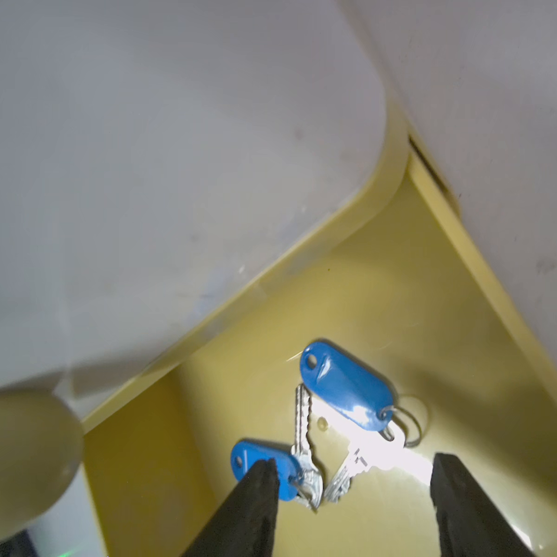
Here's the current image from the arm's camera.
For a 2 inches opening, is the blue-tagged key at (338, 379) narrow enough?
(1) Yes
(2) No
(1) Yes
